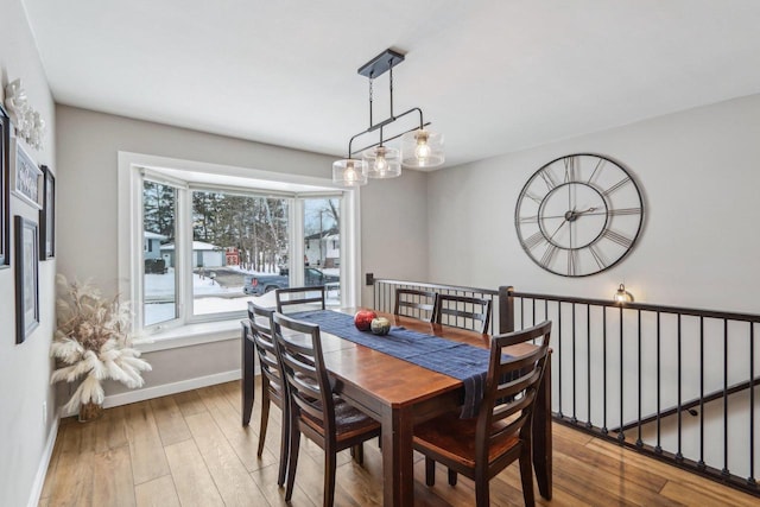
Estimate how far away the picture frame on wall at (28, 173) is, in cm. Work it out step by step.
Edges: (13, 137), (40, 209)
Actual size ≈ 34.4 cm
Size in pixels = √((40 − 13)² + (209 − 137)²) = 77 px
Focal length ≈ 380 px
Depth = focal length × actual size / size in pixels = 380 × 34.4 / 77 = 169.8 cm
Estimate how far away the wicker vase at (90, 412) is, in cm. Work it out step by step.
Edges: (78, 412), (102, 412)
Actual size ≈ 17.8 cm
Size in pixels = 102 − 78 = 24 px
Depth = focal length × actual size / size in pixels = 380 × 17.8 / 24 = 281.8 cm
